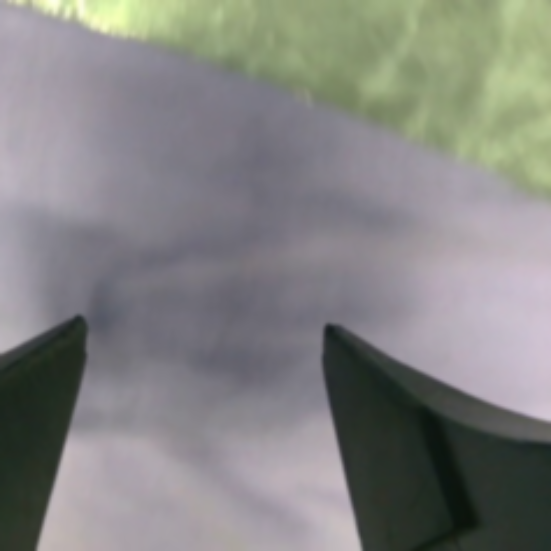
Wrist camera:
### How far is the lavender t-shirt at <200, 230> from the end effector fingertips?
0.036 m

